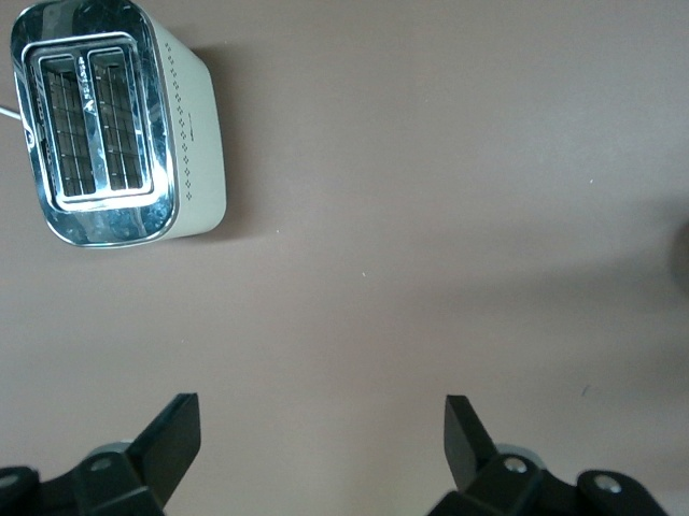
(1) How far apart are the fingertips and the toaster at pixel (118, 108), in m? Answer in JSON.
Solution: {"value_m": 0.447}
